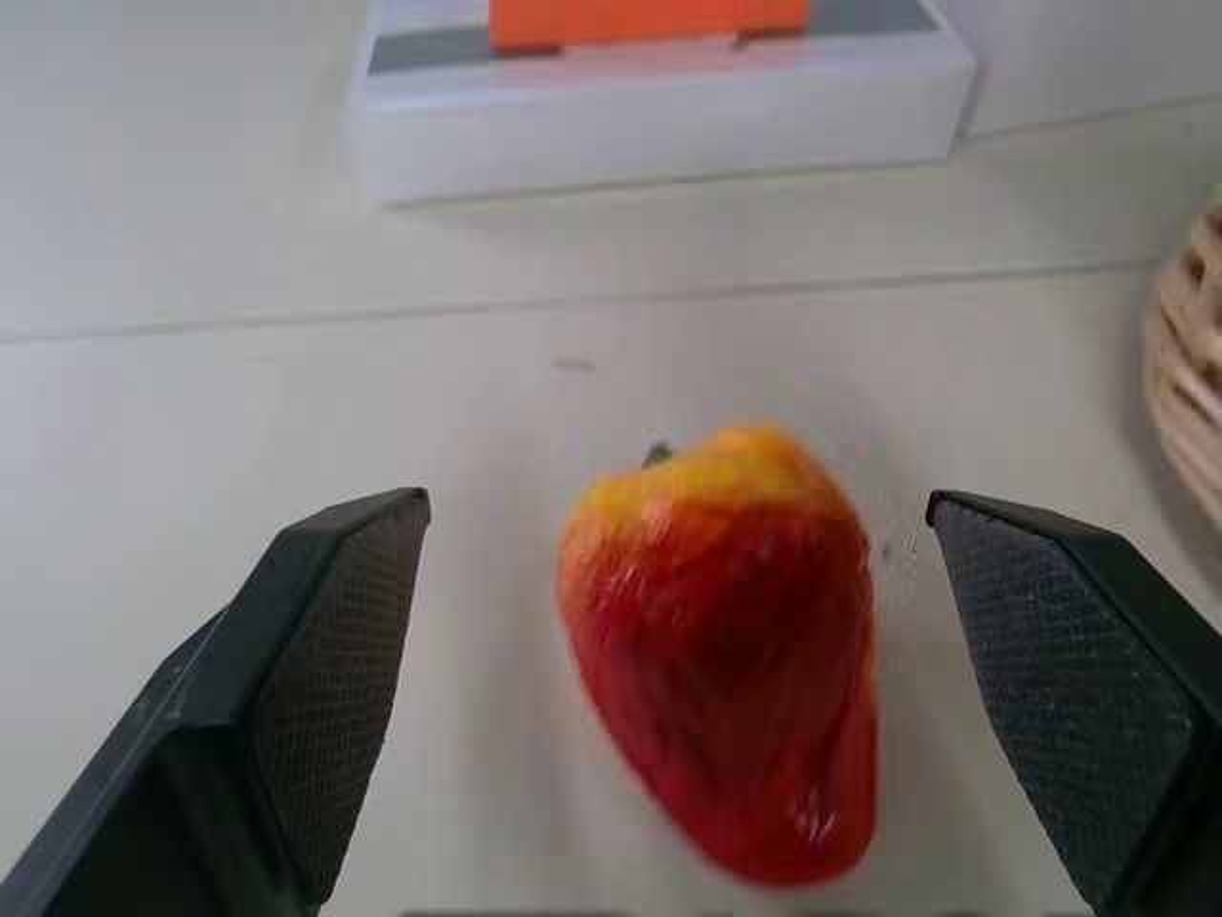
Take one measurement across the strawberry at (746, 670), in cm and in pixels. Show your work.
True size ≈ 6.4 cm
Edges: (668, 458), (823, 880)
Size in pixels = √((823 − 668)² + (880 − 458)²) = 450 px
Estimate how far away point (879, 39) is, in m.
0.222
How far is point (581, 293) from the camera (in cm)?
21.1
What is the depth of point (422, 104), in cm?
21.8
